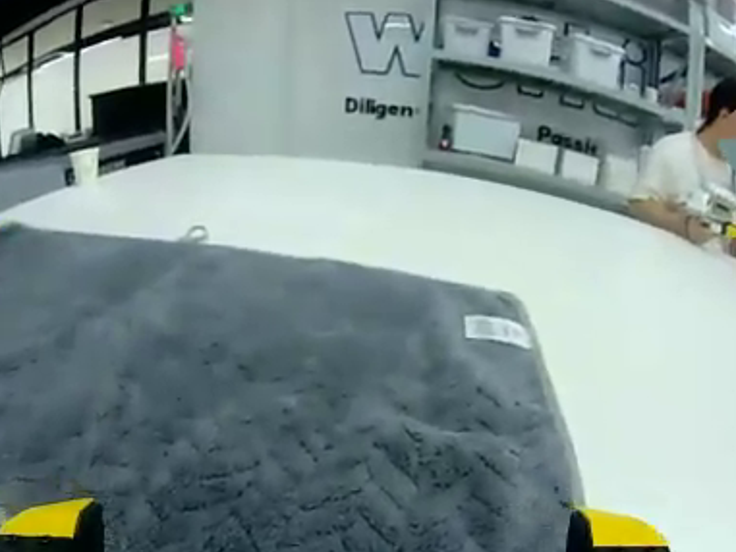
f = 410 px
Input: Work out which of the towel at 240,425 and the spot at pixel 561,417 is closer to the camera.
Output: towel at 240,425
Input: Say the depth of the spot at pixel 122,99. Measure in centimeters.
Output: 305.9
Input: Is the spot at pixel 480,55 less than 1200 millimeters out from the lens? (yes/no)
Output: no
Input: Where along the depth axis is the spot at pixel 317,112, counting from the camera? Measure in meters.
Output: 2.677
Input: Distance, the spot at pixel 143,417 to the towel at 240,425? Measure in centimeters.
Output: 5.2
